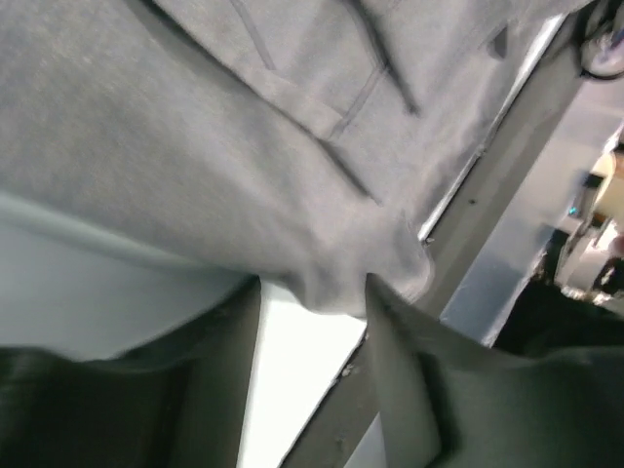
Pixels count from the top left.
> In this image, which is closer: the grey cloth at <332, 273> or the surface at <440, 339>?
The surface at <440, 339>
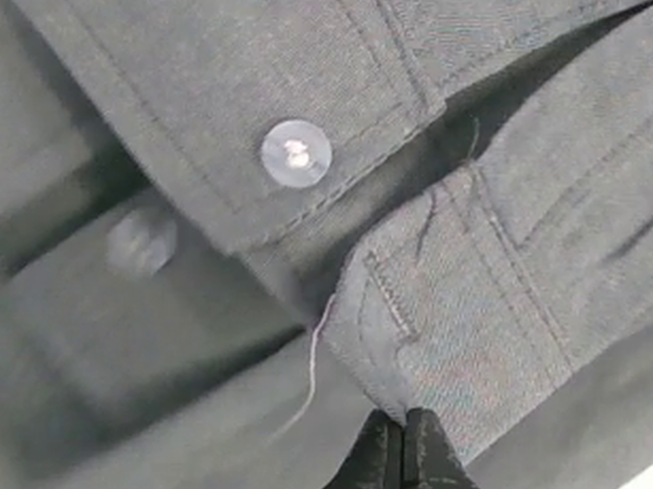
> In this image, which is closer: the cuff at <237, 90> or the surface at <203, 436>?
The cuff at <237, 90>
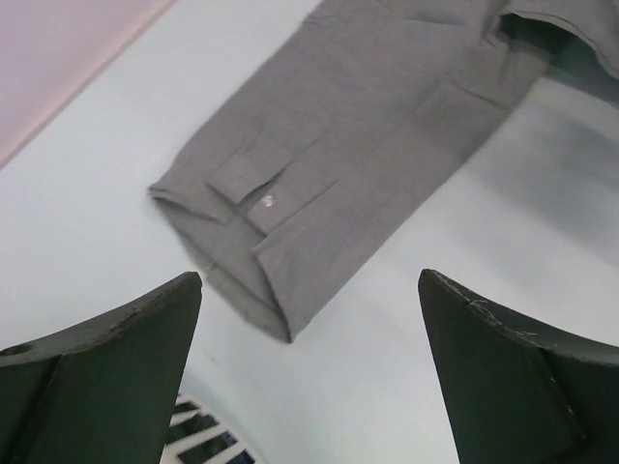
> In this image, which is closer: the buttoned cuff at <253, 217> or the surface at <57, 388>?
The surface at <57, 388>
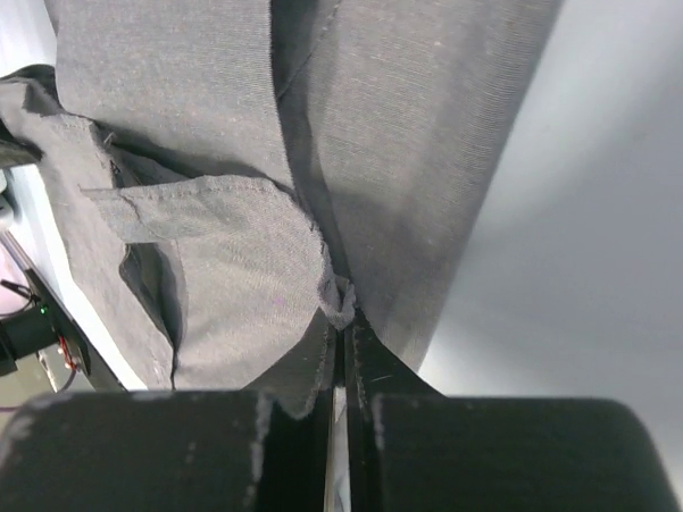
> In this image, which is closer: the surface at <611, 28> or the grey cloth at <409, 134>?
The surface at <611, 28>
